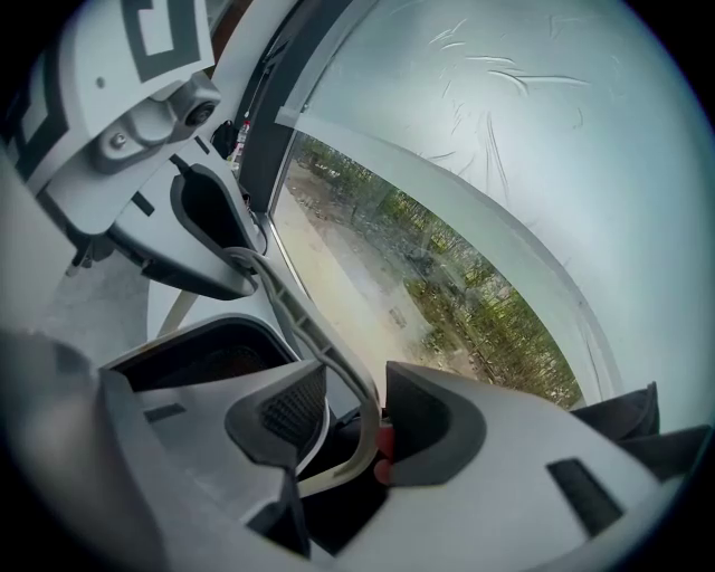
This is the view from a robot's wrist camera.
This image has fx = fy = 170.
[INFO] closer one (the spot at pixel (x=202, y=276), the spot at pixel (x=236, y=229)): The spot at pixel (x=202, y=276).
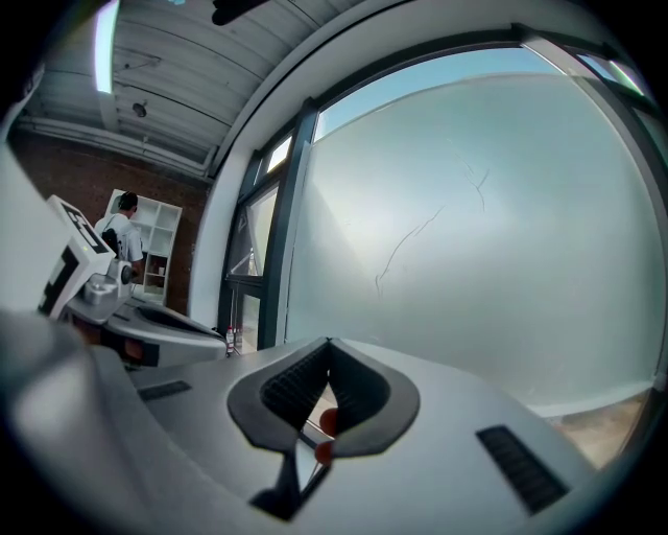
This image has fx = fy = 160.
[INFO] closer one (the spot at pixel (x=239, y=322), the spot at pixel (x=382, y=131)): The spot at pixel (x=382, y=131).
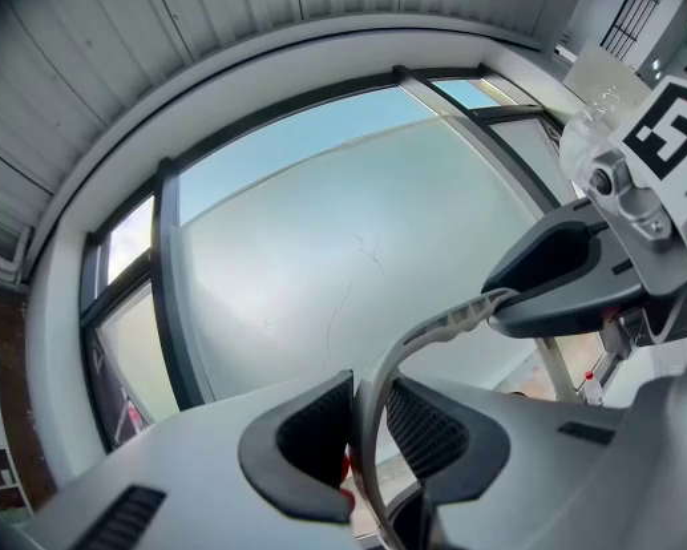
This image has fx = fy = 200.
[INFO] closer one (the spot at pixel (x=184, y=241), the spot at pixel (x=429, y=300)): The spot at pixel (x=429, y=300).
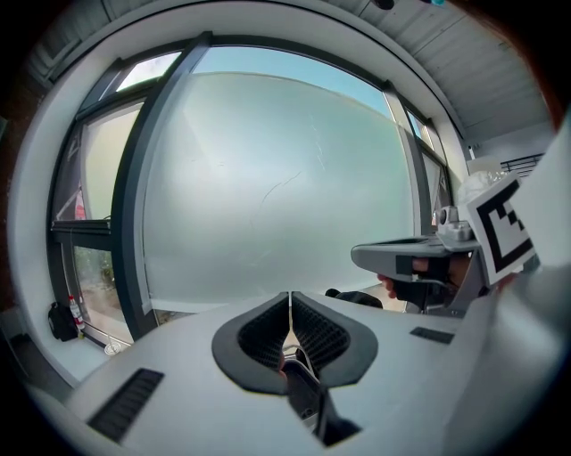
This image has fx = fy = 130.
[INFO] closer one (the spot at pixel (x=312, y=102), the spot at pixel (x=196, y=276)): The spot at pixel (x=196, y=276).
